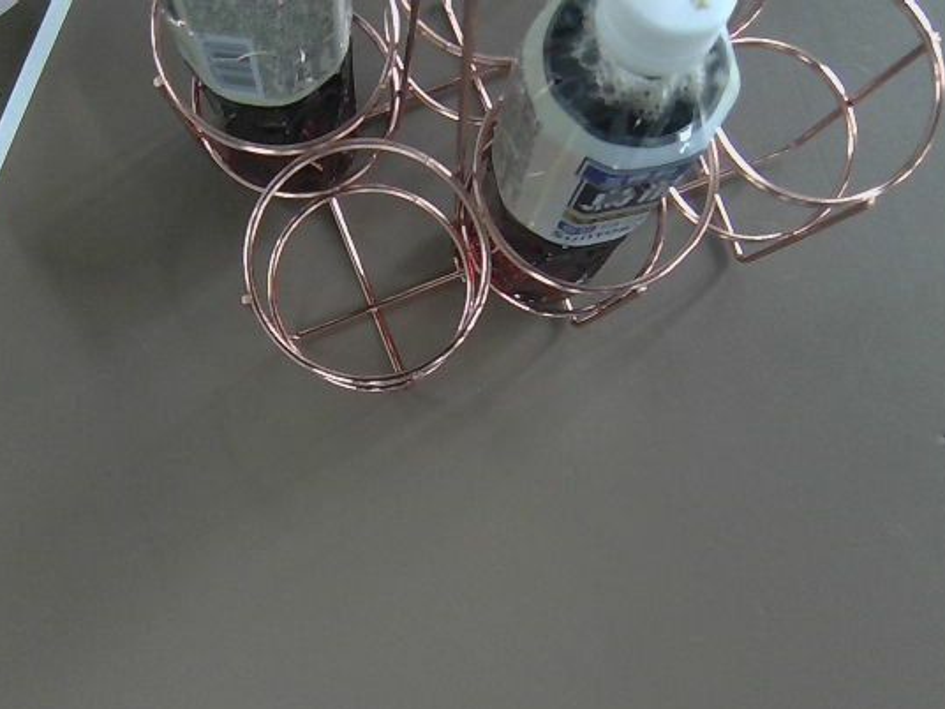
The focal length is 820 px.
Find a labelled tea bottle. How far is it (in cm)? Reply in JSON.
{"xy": [625, 87], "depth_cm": 21.9}
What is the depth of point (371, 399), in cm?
40.2
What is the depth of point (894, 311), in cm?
40.7
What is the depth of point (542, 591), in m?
0.40
